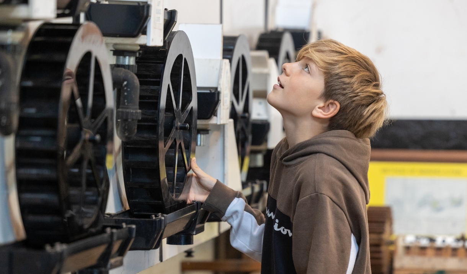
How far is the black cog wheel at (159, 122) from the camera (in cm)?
212.8
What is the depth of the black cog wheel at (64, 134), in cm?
176.7
